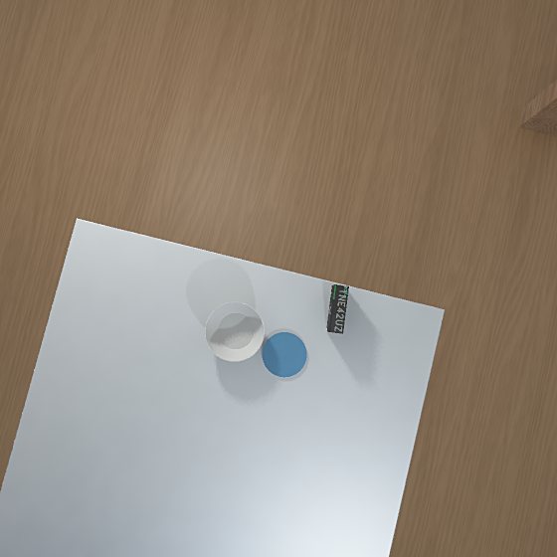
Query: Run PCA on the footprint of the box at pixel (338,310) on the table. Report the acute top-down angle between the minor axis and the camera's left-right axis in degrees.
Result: 5
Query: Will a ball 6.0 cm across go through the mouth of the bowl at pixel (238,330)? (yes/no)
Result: yes
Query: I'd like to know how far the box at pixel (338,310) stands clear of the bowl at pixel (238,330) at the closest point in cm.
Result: 12.9
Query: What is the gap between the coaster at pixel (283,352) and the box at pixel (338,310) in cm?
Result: 5.3
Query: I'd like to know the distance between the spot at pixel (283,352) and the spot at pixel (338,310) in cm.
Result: 14.8
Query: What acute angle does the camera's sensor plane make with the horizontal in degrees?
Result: 4
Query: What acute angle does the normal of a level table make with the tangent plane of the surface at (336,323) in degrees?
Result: 90
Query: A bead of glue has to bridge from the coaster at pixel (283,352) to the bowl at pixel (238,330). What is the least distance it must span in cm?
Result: 1.9
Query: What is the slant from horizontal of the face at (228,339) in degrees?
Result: 1
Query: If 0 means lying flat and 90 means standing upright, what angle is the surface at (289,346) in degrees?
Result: 0
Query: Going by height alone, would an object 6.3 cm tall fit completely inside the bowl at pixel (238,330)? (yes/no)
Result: no
